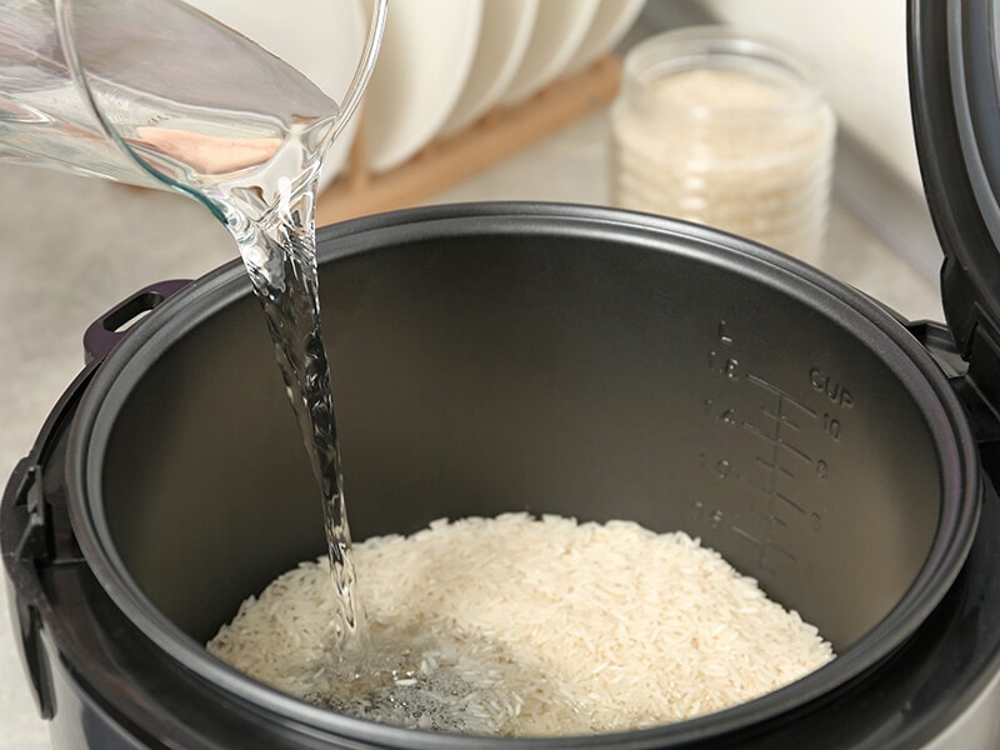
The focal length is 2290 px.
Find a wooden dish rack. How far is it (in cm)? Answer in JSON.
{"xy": [466, 148], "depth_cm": 105.9}
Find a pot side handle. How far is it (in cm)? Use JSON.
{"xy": [126, 318], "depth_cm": 70.8}
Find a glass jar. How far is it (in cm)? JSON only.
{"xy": [726, 136], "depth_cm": 94.1}
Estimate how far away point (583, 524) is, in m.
0.80
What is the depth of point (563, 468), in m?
0.79
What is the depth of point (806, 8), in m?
1.01
